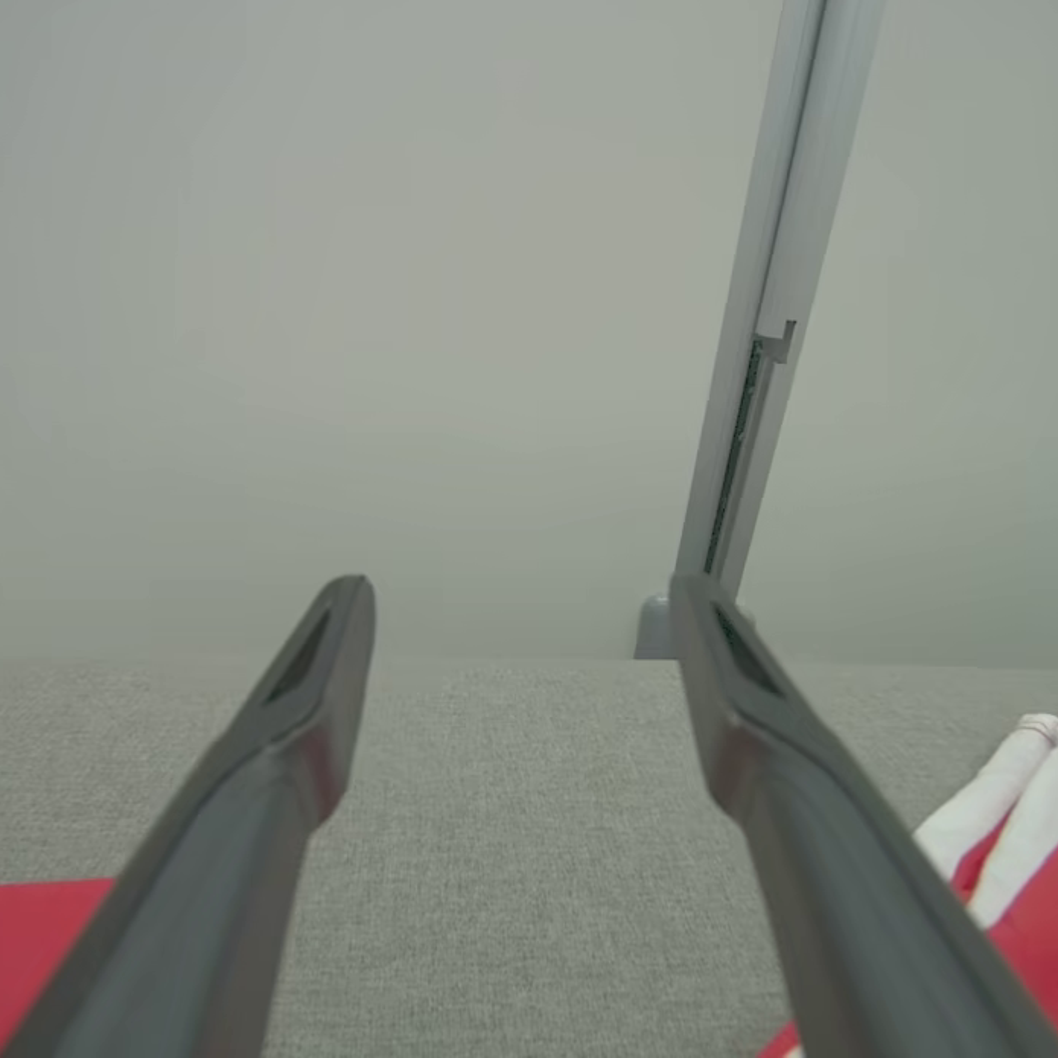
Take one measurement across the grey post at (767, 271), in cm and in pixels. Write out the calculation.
Physical span ≈ 6.5 cm
Edges: (734, 265), (817, 281)
Apparent span = √((817 - 734)² + (281 - 265)²) = 85 px
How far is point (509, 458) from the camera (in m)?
0.644
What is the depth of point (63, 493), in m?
0.620
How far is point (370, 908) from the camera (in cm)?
23.5
